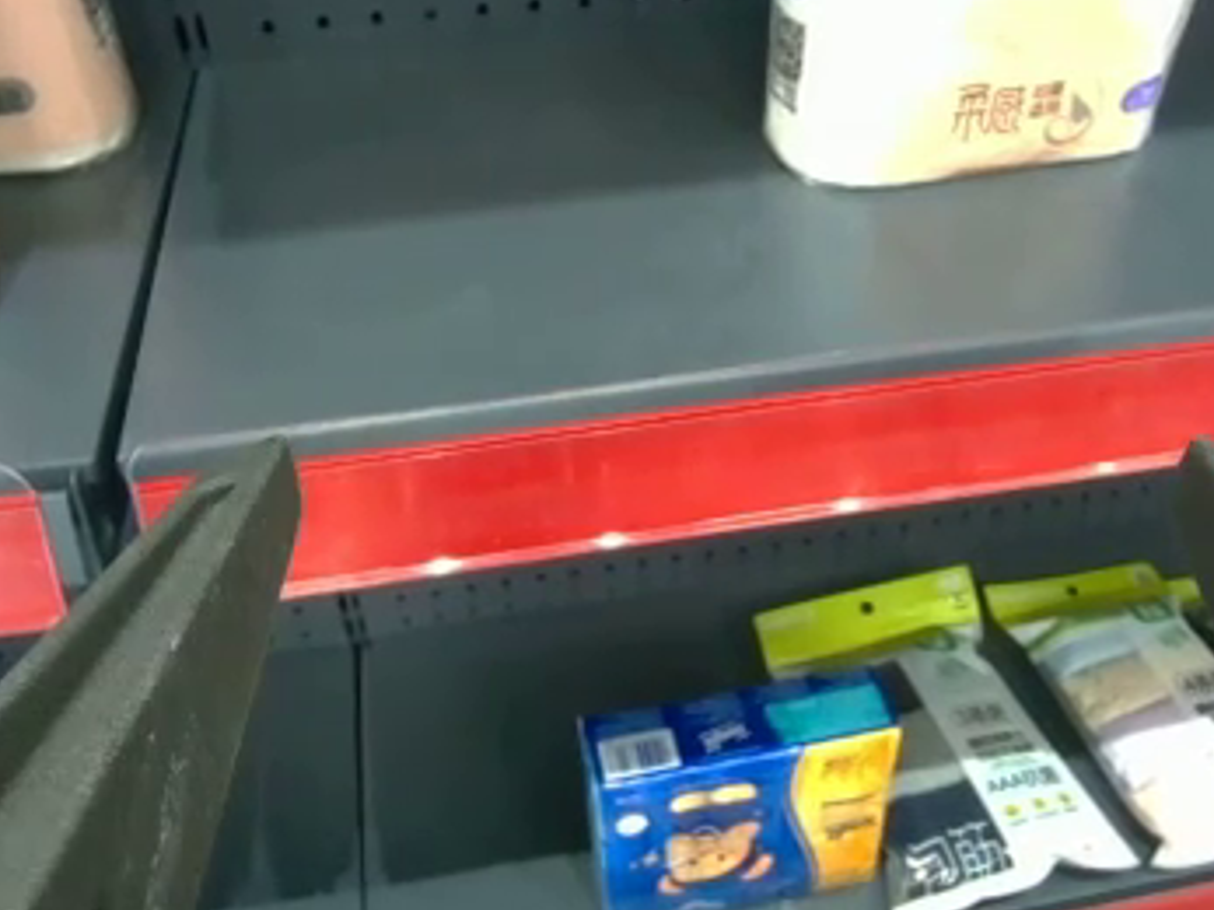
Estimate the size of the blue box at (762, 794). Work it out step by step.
Actual size: about 16.1 cm
Opposite edges: (595, 826), (894, 769)
Size in pixels = sqrt((894 - 595)^2 + (826 - 769)^2) = 304 px
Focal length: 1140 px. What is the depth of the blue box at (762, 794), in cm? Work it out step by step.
Depth = focal length * actual size / size in pixels = 1140 * 16.1 / 304 = 60.4 cm
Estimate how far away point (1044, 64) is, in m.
0.418
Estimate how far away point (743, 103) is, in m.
0.501
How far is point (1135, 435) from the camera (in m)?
0.372
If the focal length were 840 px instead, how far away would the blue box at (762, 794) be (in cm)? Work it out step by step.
Depth = focal length * actual size / size in pixels = 840 * 16.1 / 304 = 44.5 cm
